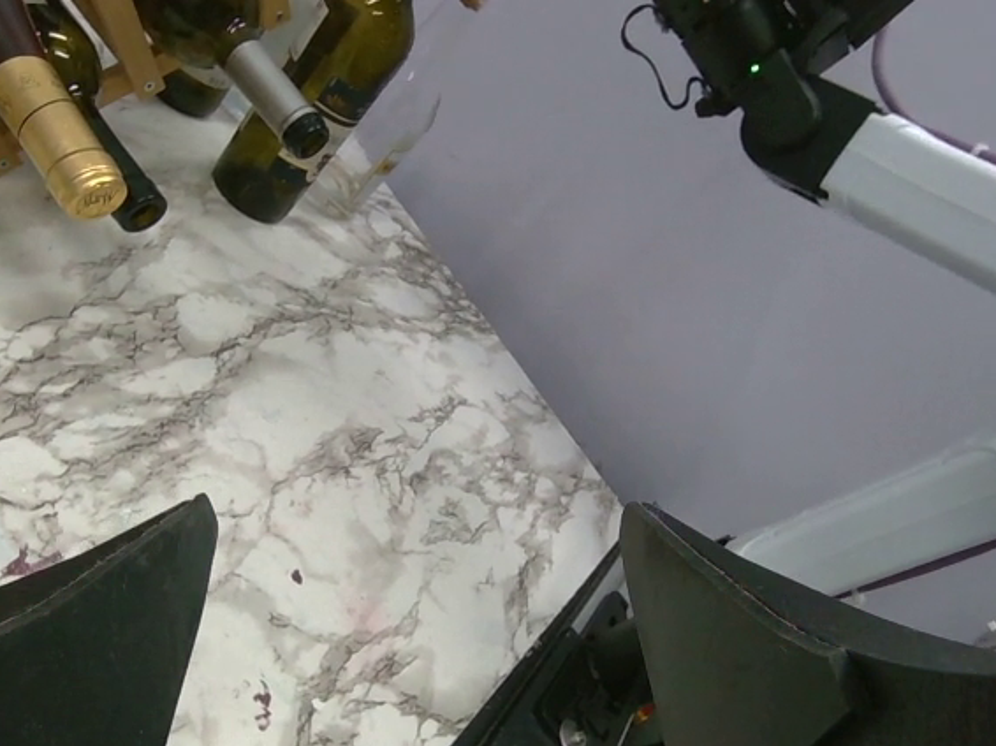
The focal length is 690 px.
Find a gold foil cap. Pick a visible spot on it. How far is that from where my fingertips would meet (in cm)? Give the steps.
Where the fingertips would meet: pixel (416, 518), depth ≈ 14.9 cm
Gold foil cap: pixel (25, 88), depth ≈ 28.4 cm
Forward = object depth - fingertip depth = 28.4 - 14.9 = 13.5 cm
Right of the fingertips ≈ -16.9 cm
Down from the fingertips ≈ -16.1 cm
Straight-line distance = √(forward² + right² + down²) = √(13.5² + (-16.9)² + (-16.1)²) = 27.0 cm
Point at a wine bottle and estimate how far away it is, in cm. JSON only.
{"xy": [205, 34], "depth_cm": 40.5}
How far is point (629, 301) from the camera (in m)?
0.79
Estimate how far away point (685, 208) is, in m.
0.73
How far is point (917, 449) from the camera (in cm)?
68.5
